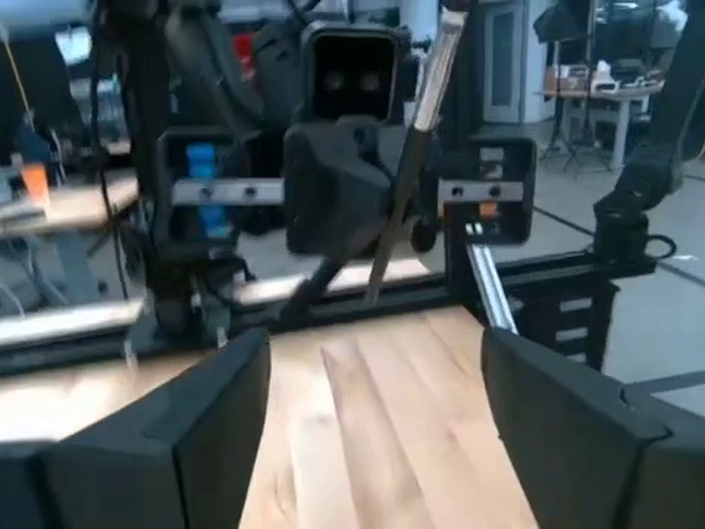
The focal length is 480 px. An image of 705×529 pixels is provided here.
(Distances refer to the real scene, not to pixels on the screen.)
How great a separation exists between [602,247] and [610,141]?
4.349 meters

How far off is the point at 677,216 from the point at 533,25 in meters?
2.218

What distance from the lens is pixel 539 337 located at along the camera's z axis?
63.4 cm

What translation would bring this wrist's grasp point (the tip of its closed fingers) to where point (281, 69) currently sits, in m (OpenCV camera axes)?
(-0.049, -0.136, 0.173)

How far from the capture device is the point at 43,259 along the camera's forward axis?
2356mm

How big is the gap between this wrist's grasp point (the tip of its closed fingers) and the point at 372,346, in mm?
435

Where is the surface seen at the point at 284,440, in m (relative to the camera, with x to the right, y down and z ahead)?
(-0.059, 0.151, 0.407)

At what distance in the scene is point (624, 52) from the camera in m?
4.223

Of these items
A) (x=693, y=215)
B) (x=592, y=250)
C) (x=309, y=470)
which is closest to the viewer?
(x=309, y=470)

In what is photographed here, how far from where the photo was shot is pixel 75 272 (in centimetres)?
208.9

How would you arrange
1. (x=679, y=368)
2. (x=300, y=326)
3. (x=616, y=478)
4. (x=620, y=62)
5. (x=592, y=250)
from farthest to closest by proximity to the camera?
1. (x=620, y=62)
2. (x=679, y=368)
3. (x=592, y=250)
4. (x=300, y=326)
5. (x=616, y=478)

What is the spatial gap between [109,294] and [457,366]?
2.095 meters

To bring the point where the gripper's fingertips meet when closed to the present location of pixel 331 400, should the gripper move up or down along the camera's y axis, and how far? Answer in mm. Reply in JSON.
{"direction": "down", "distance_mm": 110}

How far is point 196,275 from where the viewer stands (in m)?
0.578

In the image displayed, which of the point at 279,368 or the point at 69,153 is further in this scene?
the point at 69,153

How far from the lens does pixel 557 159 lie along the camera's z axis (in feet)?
15.542

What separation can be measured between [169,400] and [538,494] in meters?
0.065

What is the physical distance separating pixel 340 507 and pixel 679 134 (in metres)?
0.578

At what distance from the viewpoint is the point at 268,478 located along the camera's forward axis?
1.204 ft

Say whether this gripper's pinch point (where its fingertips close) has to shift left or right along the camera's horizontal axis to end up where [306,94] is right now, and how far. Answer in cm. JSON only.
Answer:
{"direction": "left", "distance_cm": 2.9}

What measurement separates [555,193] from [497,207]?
13.267 feet

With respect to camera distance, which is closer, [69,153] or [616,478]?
[616,478]

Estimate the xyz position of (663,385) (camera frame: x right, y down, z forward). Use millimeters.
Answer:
(1079, 422, 1675)

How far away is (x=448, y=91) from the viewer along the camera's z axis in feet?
1.698

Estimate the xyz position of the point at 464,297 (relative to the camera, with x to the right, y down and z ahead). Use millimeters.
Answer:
(141, 42, 604)

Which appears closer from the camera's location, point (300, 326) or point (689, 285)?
point (300, 326)

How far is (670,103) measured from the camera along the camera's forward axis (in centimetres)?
58.5
